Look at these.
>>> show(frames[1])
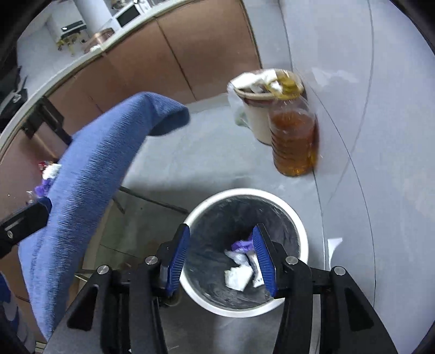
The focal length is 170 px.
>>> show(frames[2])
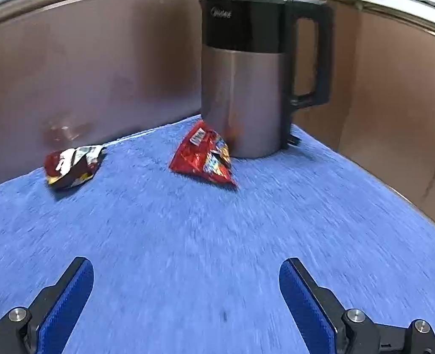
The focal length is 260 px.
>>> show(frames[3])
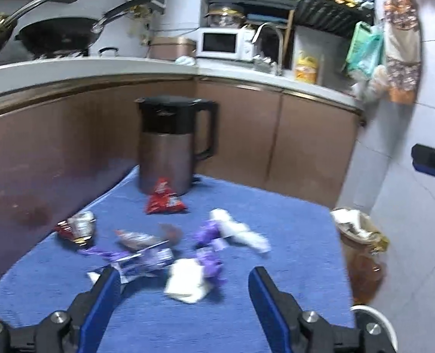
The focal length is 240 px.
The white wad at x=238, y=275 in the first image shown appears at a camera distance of 15.4 inches.
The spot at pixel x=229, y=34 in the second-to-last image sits 11.8 inches from the camera.
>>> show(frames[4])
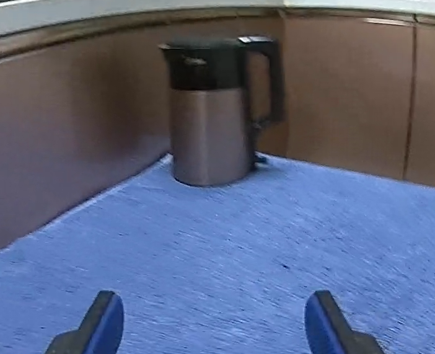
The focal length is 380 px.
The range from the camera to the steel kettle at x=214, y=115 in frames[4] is 23.8 inches.
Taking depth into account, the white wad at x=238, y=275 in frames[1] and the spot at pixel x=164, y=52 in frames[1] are 43.6 inches apart.
